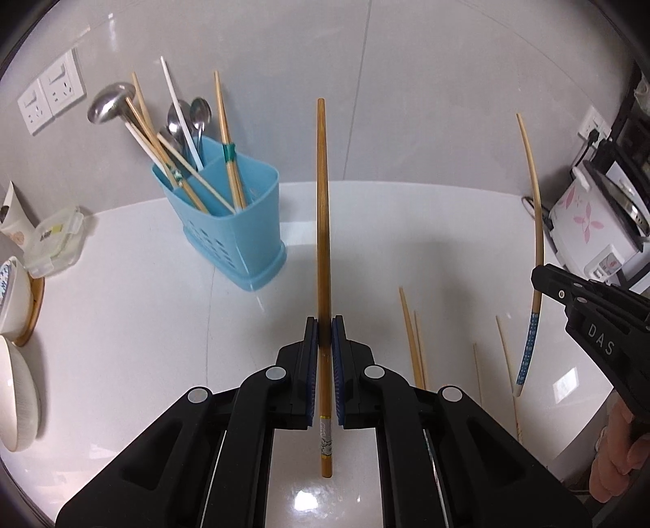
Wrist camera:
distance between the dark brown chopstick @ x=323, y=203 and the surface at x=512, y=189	55.8 centimetres
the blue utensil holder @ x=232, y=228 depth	19.7 centimetres
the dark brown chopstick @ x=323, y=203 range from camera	13.0 centimetres
